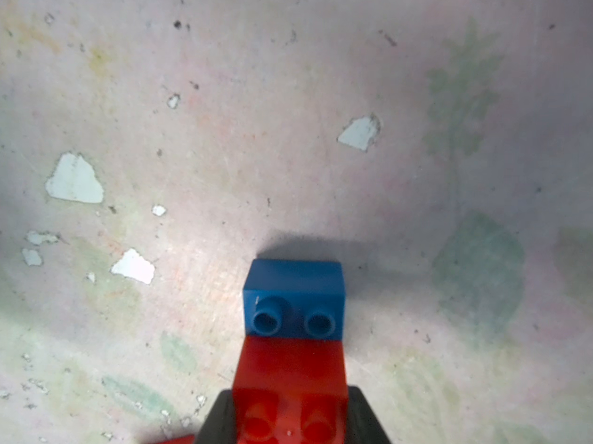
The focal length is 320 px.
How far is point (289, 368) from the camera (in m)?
0.091
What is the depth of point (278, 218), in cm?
11.3
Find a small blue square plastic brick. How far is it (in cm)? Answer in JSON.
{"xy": [292, 290], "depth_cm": 9.7}
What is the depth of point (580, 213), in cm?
10.3
